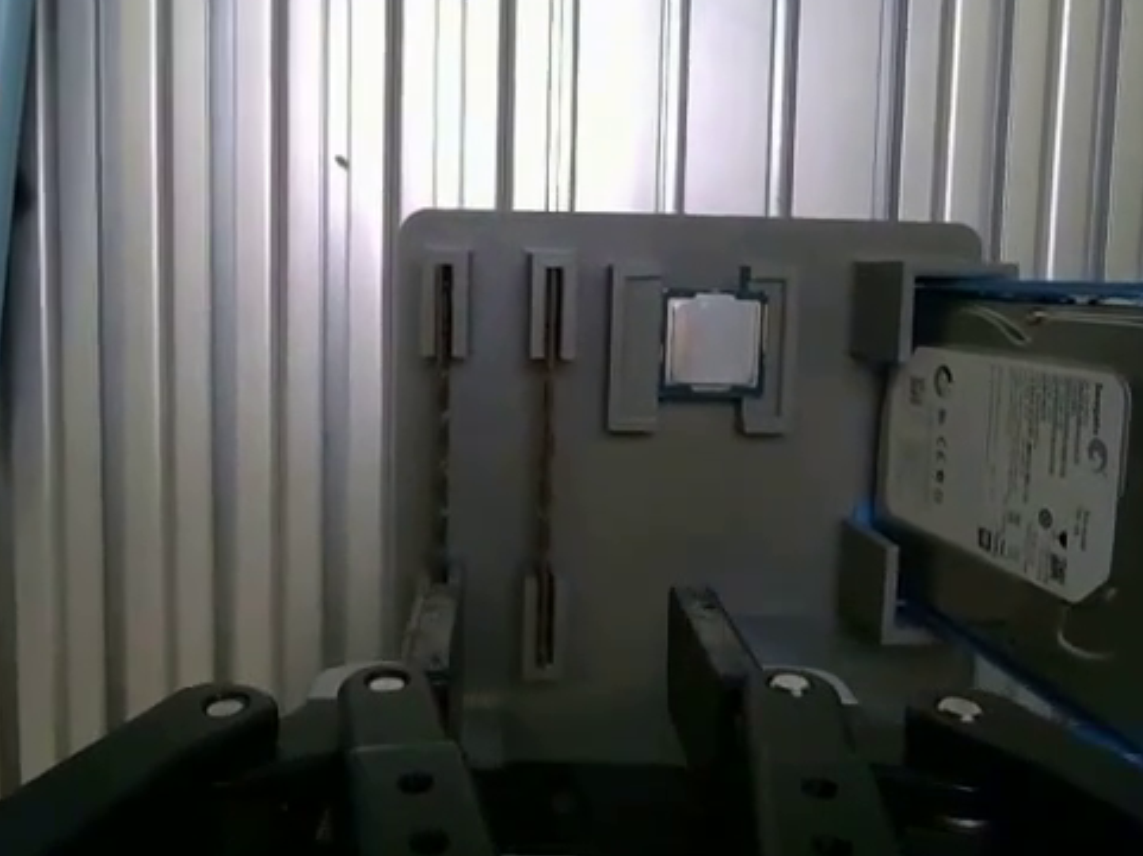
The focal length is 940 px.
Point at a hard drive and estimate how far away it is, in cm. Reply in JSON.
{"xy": [1032, 464], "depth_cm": 24.8}
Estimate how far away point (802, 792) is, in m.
0.086
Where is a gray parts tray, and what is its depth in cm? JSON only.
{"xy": [687, 562], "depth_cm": 33.7}
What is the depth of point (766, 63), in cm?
33.2
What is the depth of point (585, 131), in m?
0.332
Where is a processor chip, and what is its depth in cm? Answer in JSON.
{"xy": [711, 348], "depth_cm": 32.0}
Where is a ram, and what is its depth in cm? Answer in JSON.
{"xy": [443, 452], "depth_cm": 33.1}
